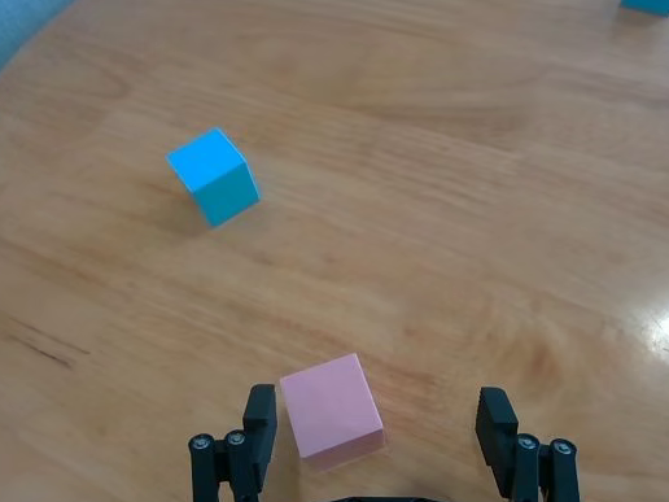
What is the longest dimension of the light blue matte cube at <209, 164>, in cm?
About 4.2 cm, I think.

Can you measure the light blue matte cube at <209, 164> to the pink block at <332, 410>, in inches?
It comes to 5.3 in.

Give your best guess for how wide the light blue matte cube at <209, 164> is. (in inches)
About 1.2 in across.

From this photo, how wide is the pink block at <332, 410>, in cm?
About 2.9 cm, judging by the image.

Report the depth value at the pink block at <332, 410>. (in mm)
Close to 178 mm.

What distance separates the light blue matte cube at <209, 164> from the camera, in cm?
Looks like 24.5 cm.

